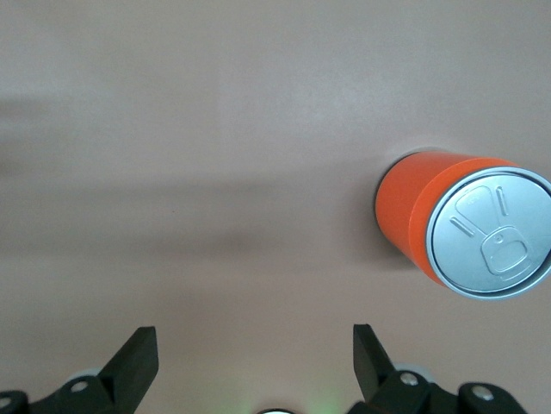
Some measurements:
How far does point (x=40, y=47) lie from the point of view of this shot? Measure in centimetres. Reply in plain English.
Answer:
The estimated depth of point (x=40, y=47) from the camera is 55.6 cm.
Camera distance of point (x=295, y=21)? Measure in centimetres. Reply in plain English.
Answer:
The distance between the camera and point (x=295, y=21) comes out to 53.7 cm.
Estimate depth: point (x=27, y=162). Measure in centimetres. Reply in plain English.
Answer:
From the viewpoint of this photo, point (x=27, y=162) is 59.8 cm away.
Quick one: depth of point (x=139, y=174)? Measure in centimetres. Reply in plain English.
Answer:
Relative to the camera, point (x=139, y=174) sits at a depth of 59.8 cm.
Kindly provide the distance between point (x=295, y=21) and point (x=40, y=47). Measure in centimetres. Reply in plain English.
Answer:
The real-world distance between point (x=295, y=21) and point (x=40, y=47) is approximately 43.0 cm.
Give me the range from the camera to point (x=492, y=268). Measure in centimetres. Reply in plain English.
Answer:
Point (x=492, y=268) is at a depth of 40.1 cm.
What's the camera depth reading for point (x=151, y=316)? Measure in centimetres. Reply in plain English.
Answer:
Seen from the camera, point (x=151, y=316) lies at a depth of 65.7 cm.
